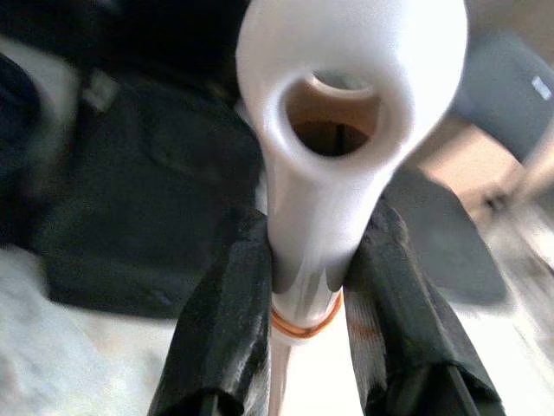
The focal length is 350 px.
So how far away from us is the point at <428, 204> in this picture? 33.9 inches
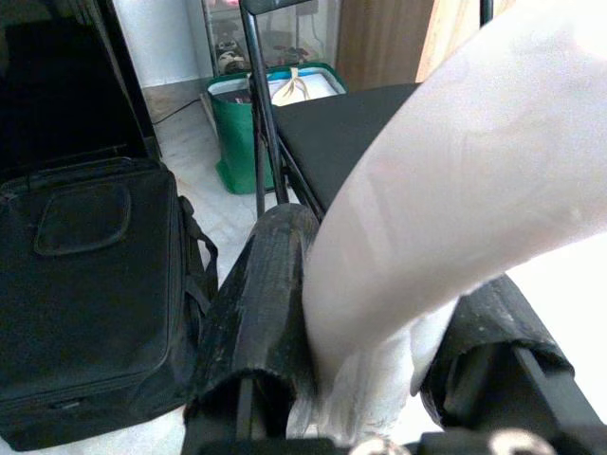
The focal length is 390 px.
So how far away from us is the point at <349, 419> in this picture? 2.7 inches
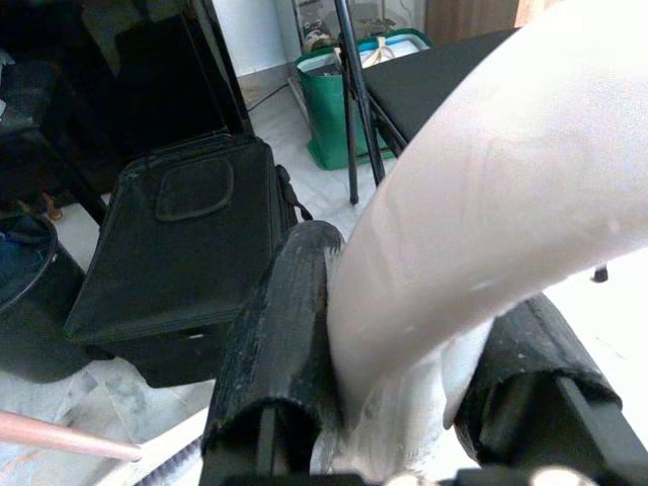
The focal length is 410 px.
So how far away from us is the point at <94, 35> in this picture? 35.5 inches
